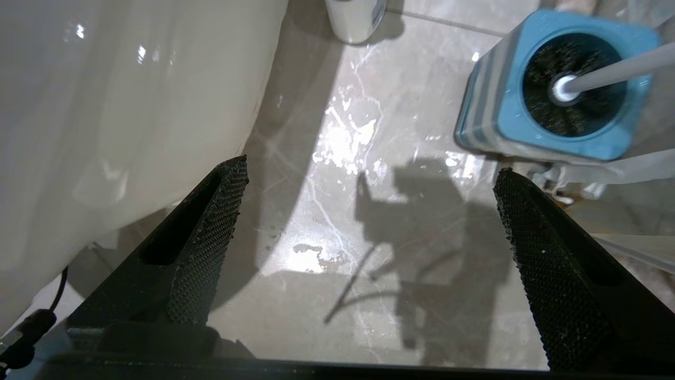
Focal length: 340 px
Input: The surface at 417,132 is further than the surface at 580,131 by how much in centimetres?
Output: 17.1
Input: At what distance from the camera does the surface at 383,19 appear in centimetres?
Output: 43.1
Input: Based on this photo, what's the distance between the surface at 417,132 and the surface at 383,19 in centimetres?
Output: 15.0
Input: At what distance from the camera does the surface at 447,240 appear in centimetres?
Output: 45.0
Input: Compute the depth of the surface at 235,174 in camera coordinates. Use centimetres.
Output: 11.1
Input: distance camera the surface at 261,227
Use centimetres.
Output: 47.3
Input: Q: distance between the surface at 261,227 and the surface at 442,347 in centimetres?
Output: 29.7
Input: Depth reading at the surface at 442,347 in centimetres?
Output: 46.2
